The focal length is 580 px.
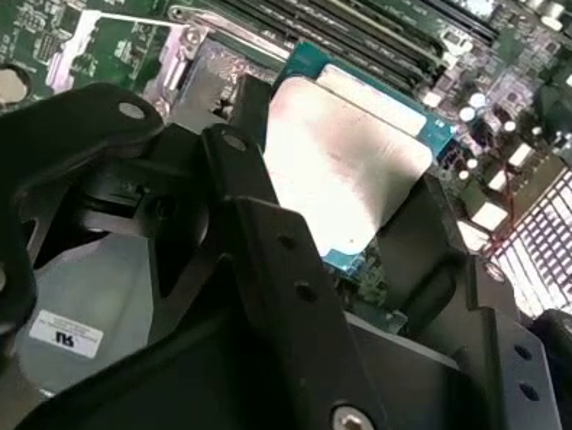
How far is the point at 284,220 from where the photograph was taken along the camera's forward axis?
9.4cm

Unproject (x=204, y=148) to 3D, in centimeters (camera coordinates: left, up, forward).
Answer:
(1.5, 1.3, 11.0)

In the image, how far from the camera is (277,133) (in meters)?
0.14

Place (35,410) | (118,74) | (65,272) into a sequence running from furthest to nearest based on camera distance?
(118,74), (65,272), (35,410)

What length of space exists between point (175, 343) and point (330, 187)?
85mm

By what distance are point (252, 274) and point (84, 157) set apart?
0.03 meters

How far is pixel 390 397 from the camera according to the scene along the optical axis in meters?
0.08

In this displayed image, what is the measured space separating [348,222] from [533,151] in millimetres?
196

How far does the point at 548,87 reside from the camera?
0.30 meters

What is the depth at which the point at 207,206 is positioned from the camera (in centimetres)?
10.3

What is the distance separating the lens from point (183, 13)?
0.948 ft

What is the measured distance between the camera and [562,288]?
26.2cm

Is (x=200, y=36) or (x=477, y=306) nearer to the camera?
(x=477, y=306)

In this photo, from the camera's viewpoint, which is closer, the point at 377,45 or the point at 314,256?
the point at 314,256

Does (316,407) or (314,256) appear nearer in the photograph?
(316,407)

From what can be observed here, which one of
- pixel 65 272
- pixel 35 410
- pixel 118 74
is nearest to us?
pixel 35 410

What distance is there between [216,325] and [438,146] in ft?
0.29

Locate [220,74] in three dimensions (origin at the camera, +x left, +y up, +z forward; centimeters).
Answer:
(3.5, 7.5, 30.4)

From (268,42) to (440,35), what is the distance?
0.292 feet

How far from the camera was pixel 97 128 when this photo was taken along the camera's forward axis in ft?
0.32

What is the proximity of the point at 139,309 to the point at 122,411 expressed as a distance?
241 mm

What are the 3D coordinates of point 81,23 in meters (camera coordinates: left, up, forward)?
(0.087, 0.082, 0.242)

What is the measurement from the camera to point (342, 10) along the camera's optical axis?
0.28m
